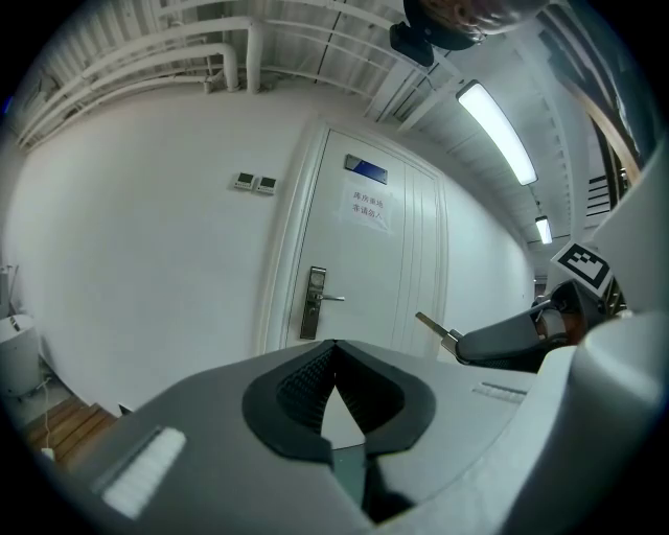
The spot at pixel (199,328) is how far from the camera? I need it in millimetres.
Looks like 514 millimetres.

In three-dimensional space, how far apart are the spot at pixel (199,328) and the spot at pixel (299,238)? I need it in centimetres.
Roughly 58.6 centimetres in a straight line.

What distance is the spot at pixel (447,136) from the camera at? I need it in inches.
Roughly 42.3 inches.

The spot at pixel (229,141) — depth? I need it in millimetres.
594 millimetres or so.

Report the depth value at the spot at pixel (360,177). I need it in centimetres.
Roughly 81.6 centimetres.

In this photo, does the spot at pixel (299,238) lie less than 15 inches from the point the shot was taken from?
No.

